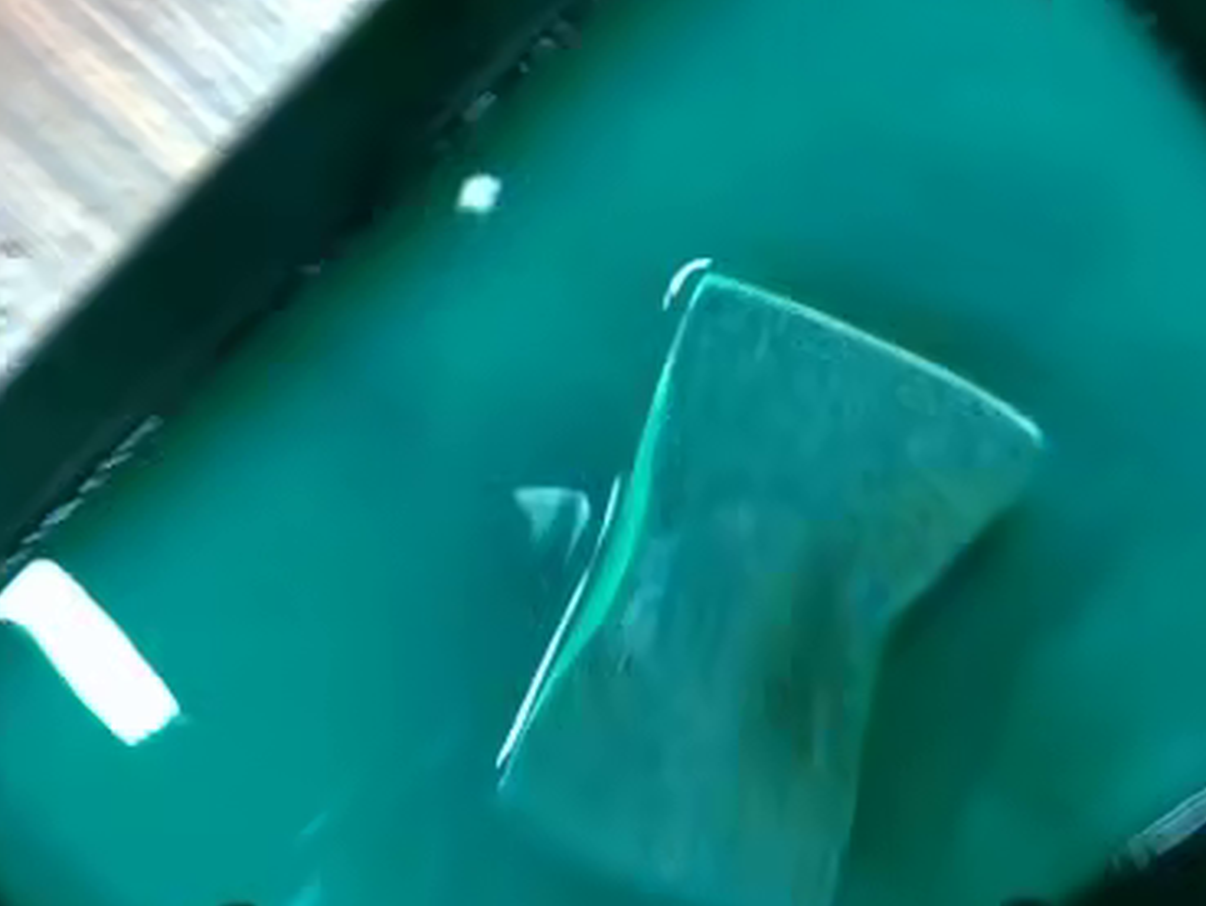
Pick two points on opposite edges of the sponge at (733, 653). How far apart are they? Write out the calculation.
Real size: about 9.1 cm
Opposite edges: (630, 881), (876, 339)
Size in the image = sqrt((876 - 630)^2 + (881 - 339)^2) = 595 px
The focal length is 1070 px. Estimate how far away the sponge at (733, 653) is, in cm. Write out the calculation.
Distance from the camera = focal length * real size / size in the image = 1070 * 9.1 / 595 = 16.4 cm
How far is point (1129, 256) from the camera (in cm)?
17.1
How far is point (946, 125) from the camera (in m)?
0.169
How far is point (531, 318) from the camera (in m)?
0.178
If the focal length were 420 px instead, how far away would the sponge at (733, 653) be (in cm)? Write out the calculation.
Distance from the camera = focal length * real size / size in the image = 420 * 9.1 / 595 = 6.4 cm
